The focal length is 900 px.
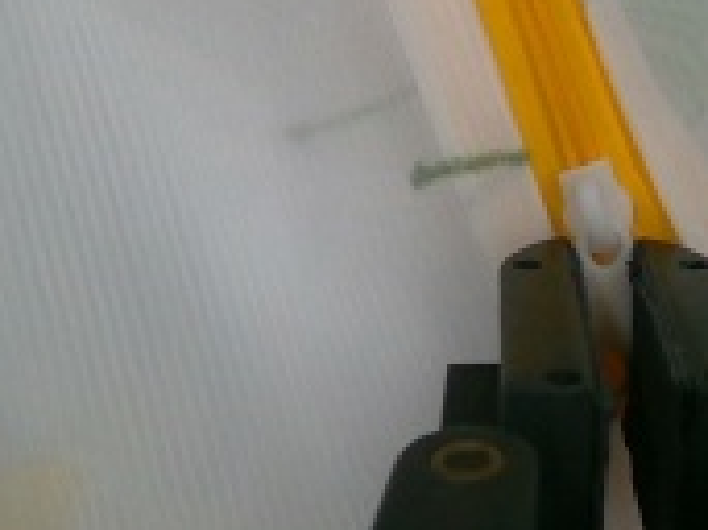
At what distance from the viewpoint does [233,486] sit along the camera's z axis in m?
0.115

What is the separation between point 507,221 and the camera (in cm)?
11.6

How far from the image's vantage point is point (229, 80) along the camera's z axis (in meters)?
0.121

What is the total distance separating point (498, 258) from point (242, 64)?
0.042 metres

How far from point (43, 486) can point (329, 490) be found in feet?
0.112

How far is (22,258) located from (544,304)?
72mm

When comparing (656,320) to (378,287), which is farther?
(378,287)

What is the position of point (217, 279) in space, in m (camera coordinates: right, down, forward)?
(-0.016, 0.002, 0.118)

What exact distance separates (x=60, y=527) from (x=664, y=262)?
0.079 m

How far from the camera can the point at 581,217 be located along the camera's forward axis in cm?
9.5

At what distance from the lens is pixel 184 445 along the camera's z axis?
0.117m

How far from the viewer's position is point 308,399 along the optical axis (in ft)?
0.379

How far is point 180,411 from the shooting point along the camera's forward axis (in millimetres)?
117

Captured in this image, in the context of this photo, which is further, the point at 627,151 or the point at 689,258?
the point at 627,151

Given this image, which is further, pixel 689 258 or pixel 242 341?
pixel 242 341

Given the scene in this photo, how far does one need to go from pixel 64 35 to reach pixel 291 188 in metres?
0.035

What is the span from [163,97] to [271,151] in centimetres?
1.5

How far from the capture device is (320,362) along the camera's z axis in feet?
0.380

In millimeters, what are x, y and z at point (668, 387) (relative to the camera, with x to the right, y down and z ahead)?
(25, 10, 70)

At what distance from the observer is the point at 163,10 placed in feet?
0.401

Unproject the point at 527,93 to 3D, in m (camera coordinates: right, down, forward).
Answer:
(0.023, -0.023, 0.116)
